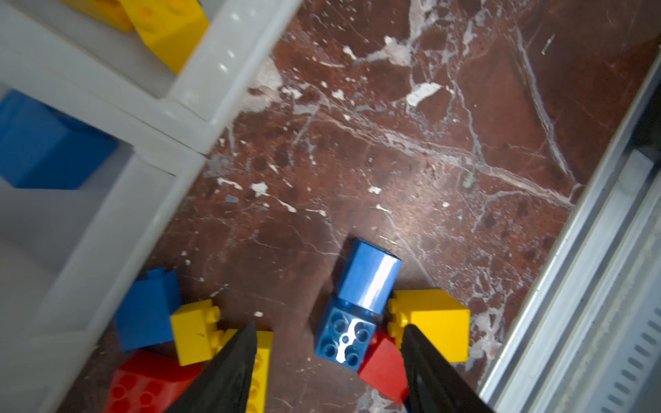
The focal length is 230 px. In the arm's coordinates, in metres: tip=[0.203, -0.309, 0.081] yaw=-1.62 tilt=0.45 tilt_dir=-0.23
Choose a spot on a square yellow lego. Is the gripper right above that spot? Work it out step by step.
Square yellow lego: at (428, 308)
Where the gripper would land: (318, 278)
Error right in the image ≈ 0.069 m
Error up in the image ≈ -0.012 m
Image right, in the arm's axes = (cos(yaw), sin(yaw)) = (cos(-1.62), sin(-1.62)) = (-0.049, -0.999)
Image up, in the arm's axes = (-sin(yaw), cos(yaw)) = (0.999, -0.049)
Move = error right * image right + error up * image up = 0.069 * (-0.049, -0.999) + (-0.012) * (0.999, -0.049) = (-0.015, -0.068) m
Target = tip + move = (0.203, -0.309) + (-0.015, -0.068) = (0.188, -0.377) m
Distance to move = sqrt((-0.015)^2 + (-0.068)^2) = 0.070 m
Lined up (within 0.02 m)? 0.070 >= 0.02, so no
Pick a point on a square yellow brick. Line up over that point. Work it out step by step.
Square yellow brick: at (265, 336)
Where the gripper would land: (318, 278)
Error right in the image ≈ -0.037 m
Error up in the image ≈ -0.035 m
Image right, in the arm's axes = (cos(yaw), sin(yaw)) = (cos(-1.62), sin(-1.62)) = (-0.049, -0.999)
Image up, in the arm's axes = (-sin(yaw), cos(yaw)) = (0.999, -0.049)
Move = error right * image right + error up * image up = -0.037 * (-0.049, -0.999) + (-0.035) * (0.999, -0.049) = (-0.033, 0.039) m
Target = tip + move = (0.203, -0.309) + (-0.033, 0.039) = (0.170, -0.270) m
Distance to move = sqrt((-0.033)^2 + 0.039^2) = 0.051 m
Lined up already (within 0.02 m)? 0.051 >= 0.02, so no
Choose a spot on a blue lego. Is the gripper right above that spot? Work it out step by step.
Blue lego: at (152, 300)
Where the gripper would land: (318, 278)
Error right in the image ≈ -0.103 m
Error up in the image ≈ -0.004 m
Image right, in the arm's axes = (cos(yaw), sin(yaw)) = (cos(-1.62), sin(-1.62)) = (-0.049, -0.999)
Image up, in the arm's axes = (-sin(yaw), cos(yaw)) = (0.999, -0.049)
Move = error right * image right + error up * image up = -0.103 * (-0.049, -0.999) + (-0.004) * (0.999, -0.049) = (0.001, 0.103) m
Target = tip + move = (0.203, -0.309) + (0.001, 0.103) = (0.204, -0.206) m
Distance to move = sqrt(0.001^2 + 0.103^2) = 0.103 m
Lined up (within 0.02 m)? 0.103 >= 0.02, so no
